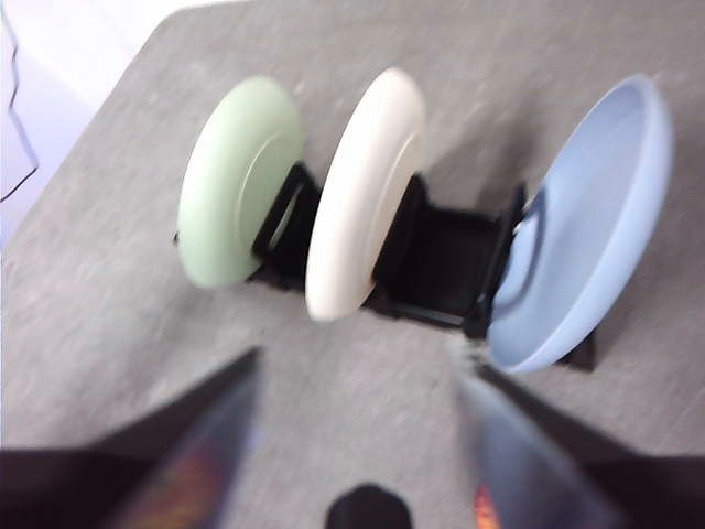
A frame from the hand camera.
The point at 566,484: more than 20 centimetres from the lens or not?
No
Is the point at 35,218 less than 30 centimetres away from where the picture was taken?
No
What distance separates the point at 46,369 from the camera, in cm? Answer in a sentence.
The camera sees the point at 46,369 at a depth of 61.6 centimetres.
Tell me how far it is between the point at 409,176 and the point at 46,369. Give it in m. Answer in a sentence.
The 3D distance between the point at 409,176 and the point at 46,369 comes to 0.518 metres.
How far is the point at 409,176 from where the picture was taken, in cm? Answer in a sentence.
Along the camera's viewing axis, the point at 409,176 is 40.4 centimetres out.
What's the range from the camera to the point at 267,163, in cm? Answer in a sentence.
Looking through the camera, the point at 267,163 is about 44.7 centimetres away.
